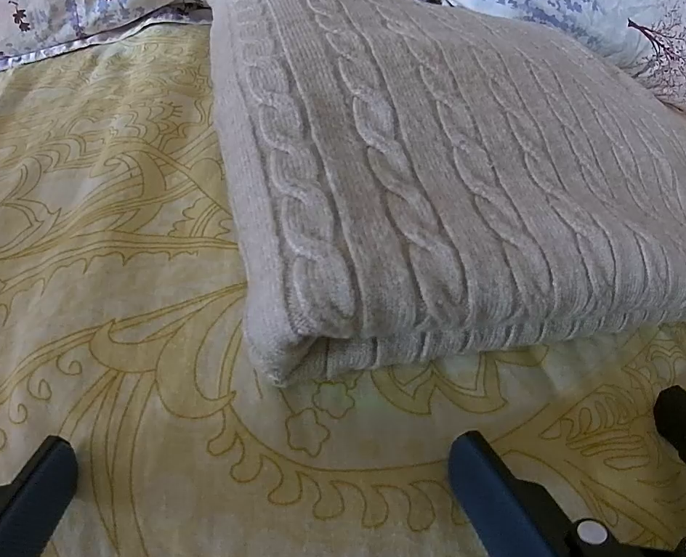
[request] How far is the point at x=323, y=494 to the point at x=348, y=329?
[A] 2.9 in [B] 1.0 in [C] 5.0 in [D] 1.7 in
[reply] D
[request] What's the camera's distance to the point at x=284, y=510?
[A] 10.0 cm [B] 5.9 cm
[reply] A
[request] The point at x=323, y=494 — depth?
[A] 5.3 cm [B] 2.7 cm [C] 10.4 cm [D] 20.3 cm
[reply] C
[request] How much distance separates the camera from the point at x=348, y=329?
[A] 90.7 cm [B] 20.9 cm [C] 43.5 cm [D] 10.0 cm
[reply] D
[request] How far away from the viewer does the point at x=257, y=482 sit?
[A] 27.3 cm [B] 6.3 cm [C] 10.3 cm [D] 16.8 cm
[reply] C
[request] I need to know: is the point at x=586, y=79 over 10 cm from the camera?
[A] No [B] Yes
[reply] B
